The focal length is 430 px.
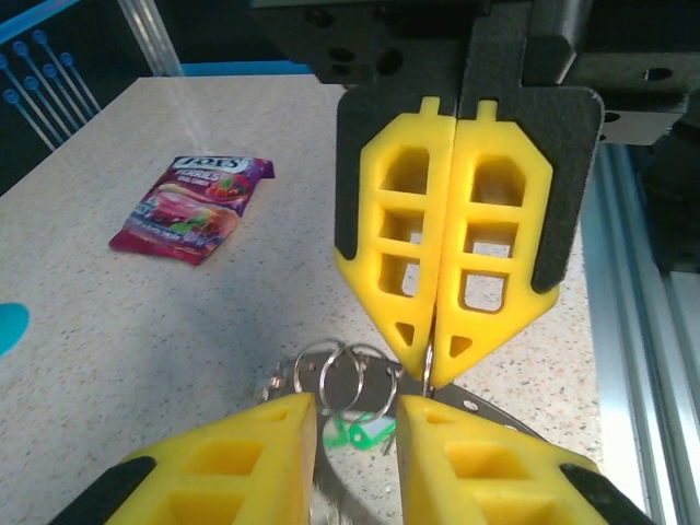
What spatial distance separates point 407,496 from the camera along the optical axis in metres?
0.076

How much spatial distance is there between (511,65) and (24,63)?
72.5cm

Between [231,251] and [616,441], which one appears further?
[231,251]

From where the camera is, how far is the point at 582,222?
1.293 feet

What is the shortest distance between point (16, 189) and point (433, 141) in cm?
67.4

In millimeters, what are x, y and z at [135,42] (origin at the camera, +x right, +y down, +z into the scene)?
(-380, -388, 744)

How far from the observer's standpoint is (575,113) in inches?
3.03

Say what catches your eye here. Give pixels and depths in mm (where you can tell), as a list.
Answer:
- keyring (429,366)
- green key (356,433): 290 mm

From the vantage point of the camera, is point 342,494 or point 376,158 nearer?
point 376,158

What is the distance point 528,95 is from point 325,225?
362mm

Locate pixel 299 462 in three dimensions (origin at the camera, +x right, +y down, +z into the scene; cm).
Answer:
(-0.9, 3.4, 7.1)

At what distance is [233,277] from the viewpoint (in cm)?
40.7

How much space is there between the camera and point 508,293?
9.0 centimetres

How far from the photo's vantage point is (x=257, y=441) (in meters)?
0.071

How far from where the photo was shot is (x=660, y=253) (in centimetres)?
35.1

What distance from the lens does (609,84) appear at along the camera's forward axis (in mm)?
104

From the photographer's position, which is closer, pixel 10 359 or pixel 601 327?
pixel 601 327

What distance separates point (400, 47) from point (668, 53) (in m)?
0.056
